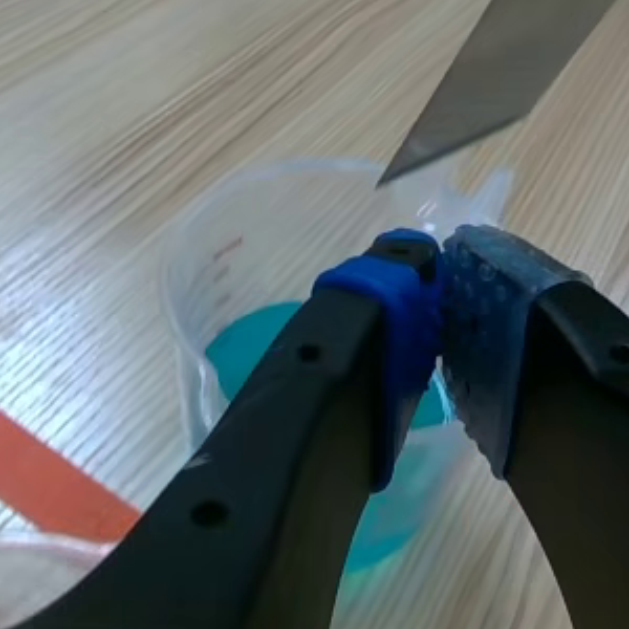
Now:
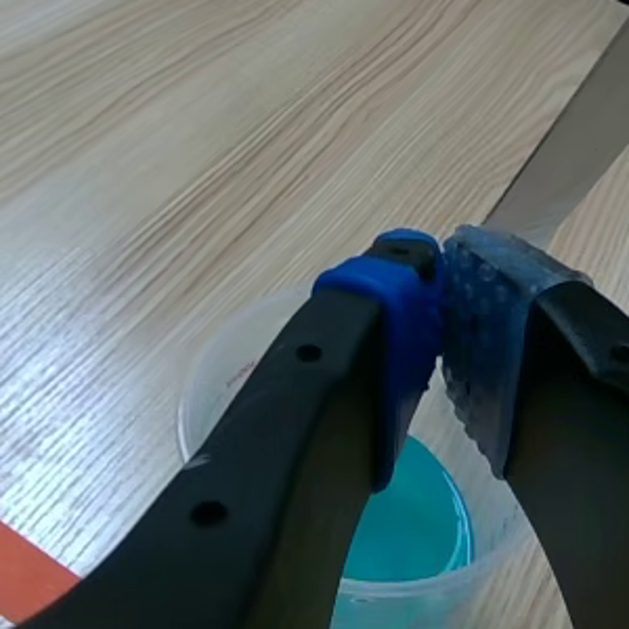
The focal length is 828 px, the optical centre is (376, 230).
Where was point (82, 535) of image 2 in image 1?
[62, 413]
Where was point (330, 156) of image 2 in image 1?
[326, 72]
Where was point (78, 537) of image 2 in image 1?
[58, 414]
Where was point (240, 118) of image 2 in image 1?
[236, 30]
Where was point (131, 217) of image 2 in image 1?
[122, 117]
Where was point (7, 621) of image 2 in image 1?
out of view
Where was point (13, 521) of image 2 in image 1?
out of view
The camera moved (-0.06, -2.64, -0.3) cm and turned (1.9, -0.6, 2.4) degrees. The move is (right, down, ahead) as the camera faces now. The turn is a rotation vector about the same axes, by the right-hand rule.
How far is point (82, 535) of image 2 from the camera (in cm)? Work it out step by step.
Match in image 1: (62, 413)
Lens distortion: small
Without the rotation = (62, 413) rotated by (-1.9, 0.6, -2.4) degrees = (78, 454)
Disparity in y = 454 − 535 = -81 px
Pixels from centre = 454 − 230 = 224 px
Depth = (focal length × move down − pixels from centre × move ahead) ÷ disparity = (828 × (-2.64) − 224 × (-0.3)) ÷ (-81) = (-2185.92 − (-67.2)) ÷ (-81) = -2118.72 ÷ (-81) = 26.2 cm
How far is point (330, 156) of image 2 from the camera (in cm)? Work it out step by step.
Match in image 1: (326, 72)
Lens distortion: small
Without the rotation = (326, 72) rotated by (-1.9, 0.6, -2.4) degrees = (329, 102)
Disparity in y = 102 − 156 = -54 px
Pixels from centre = 102 − 230 = -128 px
Depth = (focal length × move down − pixels from centre × move ahead) ÷ disparity = (828 × (-2.64) − (-128) × (-0.3)) ÷ (-54) = (-2185.92 − 38.4) ÷ (-54) = -2224.32 ÷ (-54) = 41.2 cm
